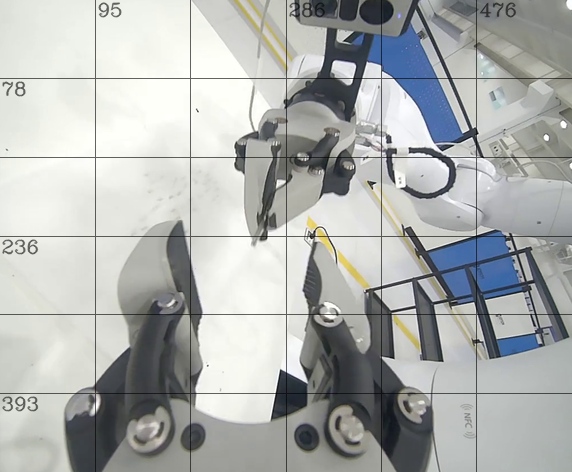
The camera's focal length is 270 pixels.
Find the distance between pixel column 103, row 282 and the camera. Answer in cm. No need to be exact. 21cm
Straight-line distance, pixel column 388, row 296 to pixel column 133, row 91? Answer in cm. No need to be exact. 309cm
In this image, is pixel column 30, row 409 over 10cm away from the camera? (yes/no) yes
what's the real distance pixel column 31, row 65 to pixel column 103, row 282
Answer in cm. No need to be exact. 21cm
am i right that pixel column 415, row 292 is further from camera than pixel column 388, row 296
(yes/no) no
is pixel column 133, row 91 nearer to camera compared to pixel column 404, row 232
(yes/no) yes
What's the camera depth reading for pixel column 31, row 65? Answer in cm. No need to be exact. 22cm
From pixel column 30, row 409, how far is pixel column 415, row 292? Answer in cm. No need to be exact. 242cm
